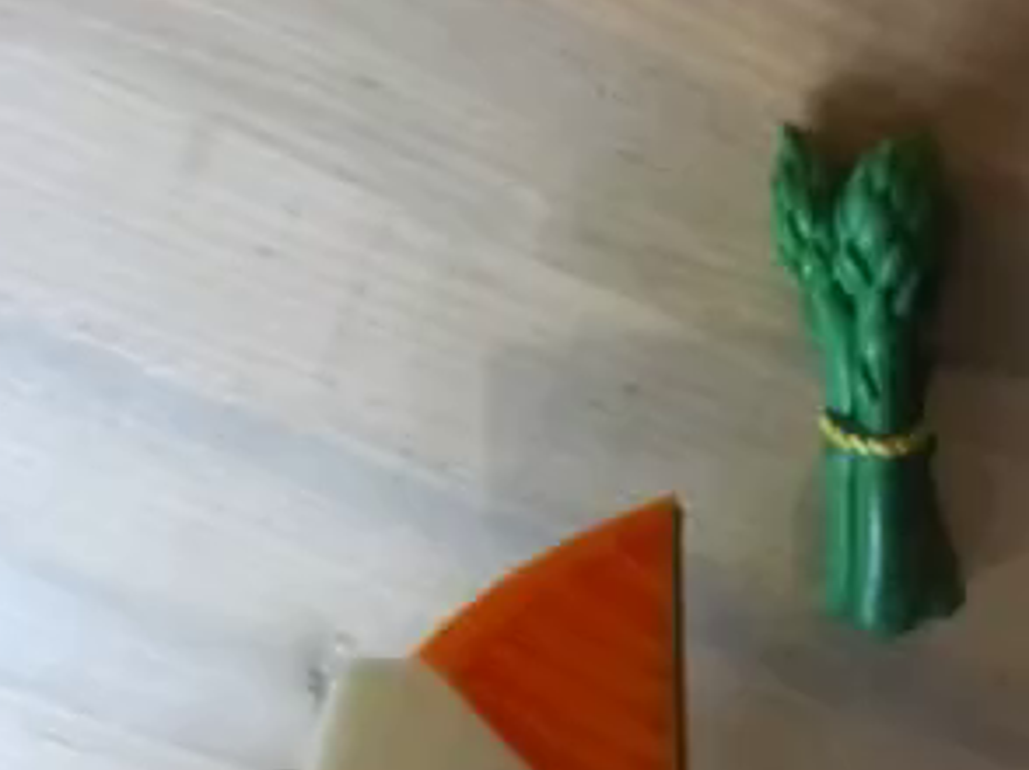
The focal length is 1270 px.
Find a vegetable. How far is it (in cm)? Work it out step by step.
Position in the image: (866, 379)
Endpoints: (856, 156), (878, 635)
Size in the image = sqrt((878 - 856)^2 + (635 - 156)^2) = 480 px
Actual size ≈ 9.0 cm
Distance = focal length * actual size / size in the image = 1270 * 9.0 / 480 = 23.8 cm
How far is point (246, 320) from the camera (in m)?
0.255
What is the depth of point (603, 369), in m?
0.257
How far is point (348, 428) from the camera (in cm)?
26.2
